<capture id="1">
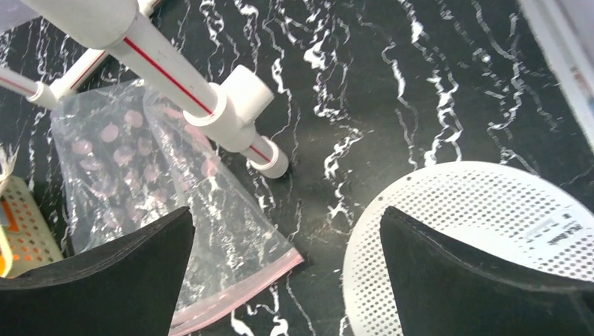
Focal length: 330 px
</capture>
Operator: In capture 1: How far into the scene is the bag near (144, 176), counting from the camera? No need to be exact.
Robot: 38 cm
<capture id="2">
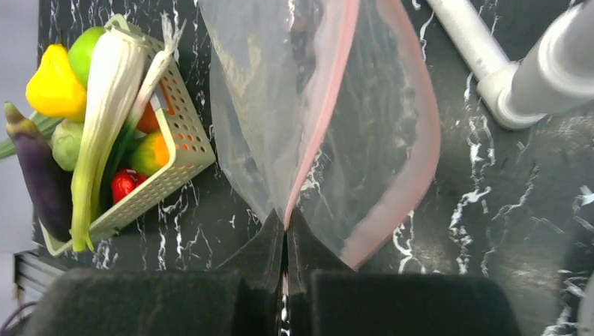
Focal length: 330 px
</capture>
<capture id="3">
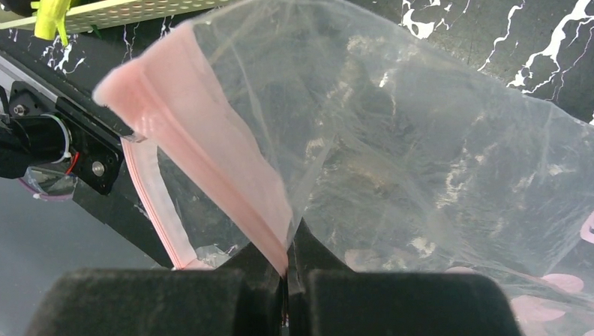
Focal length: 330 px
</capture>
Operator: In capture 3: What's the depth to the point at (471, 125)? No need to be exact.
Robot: 29 cm
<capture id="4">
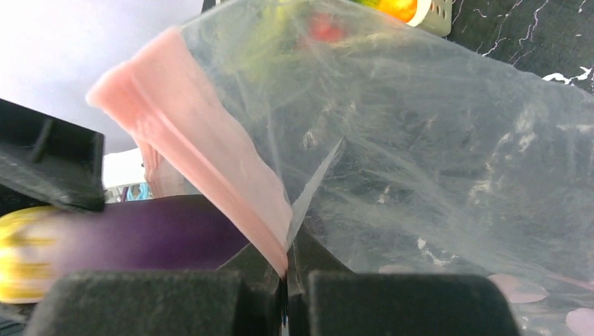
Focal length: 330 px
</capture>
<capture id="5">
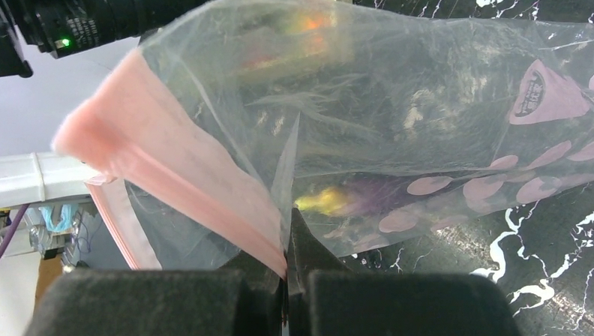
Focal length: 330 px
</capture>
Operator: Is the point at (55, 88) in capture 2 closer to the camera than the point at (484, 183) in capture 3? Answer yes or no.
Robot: No
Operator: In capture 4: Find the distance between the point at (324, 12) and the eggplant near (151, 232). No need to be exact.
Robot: 29 cm
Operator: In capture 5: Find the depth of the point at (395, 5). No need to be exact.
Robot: 38 cm
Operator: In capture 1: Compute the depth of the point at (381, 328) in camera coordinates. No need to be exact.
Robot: 26 cm
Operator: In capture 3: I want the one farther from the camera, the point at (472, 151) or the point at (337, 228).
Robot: The point at (337, 228)
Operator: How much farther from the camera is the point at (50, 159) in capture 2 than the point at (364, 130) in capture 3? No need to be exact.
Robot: 10 cm
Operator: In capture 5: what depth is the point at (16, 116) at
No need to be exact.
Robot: 62 cm
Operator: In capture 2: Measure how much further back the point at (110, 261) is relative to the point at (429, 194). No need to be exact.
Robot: 22 cm
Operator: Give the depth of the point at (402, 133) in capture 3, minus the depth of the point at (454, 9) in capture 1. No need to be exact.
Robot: -8 cm
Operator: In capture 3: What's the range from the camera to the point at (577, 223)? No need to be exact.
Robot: 27 cm
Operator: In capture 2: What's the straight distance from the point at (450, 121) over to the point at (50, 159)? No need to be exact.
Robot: 48 cm
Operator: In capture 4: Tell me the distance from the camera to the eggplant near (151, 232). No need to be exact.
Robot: 12 cm
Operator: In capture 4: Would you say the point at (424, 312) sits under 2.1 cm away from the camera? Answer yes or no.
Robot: No
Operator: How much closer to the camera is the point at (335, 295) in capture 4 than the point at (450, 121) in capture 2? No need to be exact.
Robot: 27 cm
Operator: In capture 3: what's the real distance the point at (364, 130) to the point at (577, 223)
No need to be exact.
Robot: 19 cm
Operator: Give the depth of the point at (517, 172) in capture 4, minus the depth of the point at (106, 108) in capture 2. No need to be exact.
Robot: -5 cm
